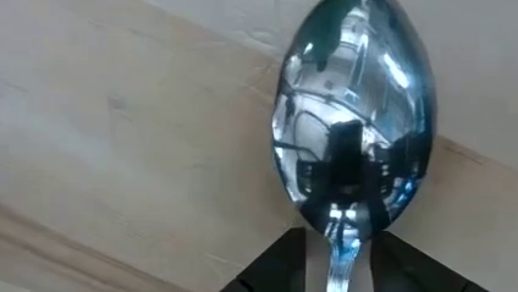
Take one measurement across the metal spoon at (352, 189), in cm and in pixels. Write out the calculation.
Actual span ≈ 3.1 cm
Opposite edges: (285, 189), (417, 189)
Apparent span = 417 − 285 = 132 px
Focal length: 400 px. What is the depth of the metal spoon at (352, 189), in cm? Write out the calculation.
Distance = focal length × actual span ÷ apparent span = 400 × 3.1 ÷ 132 = 9.4 cm
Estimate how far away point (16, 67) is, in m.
0.096
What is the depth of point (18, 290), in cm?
10.8
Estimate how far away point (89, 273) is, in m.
0.107
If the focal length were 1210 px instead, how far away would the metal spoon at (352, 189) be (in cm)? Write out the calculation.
Distance = focal length × actual span ÷ apparent span = 1210 × 3.1 ÷ 132 = 28.4 cm
